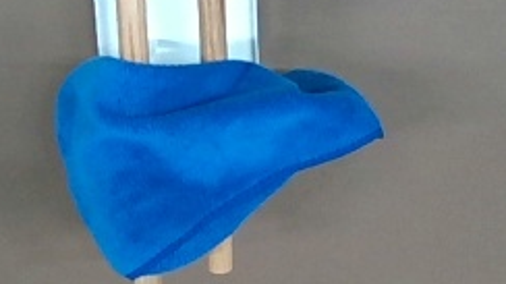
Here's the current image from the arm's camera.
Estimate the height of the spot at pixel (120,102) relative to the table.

5.3in

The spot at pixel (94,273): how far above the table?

0.0in

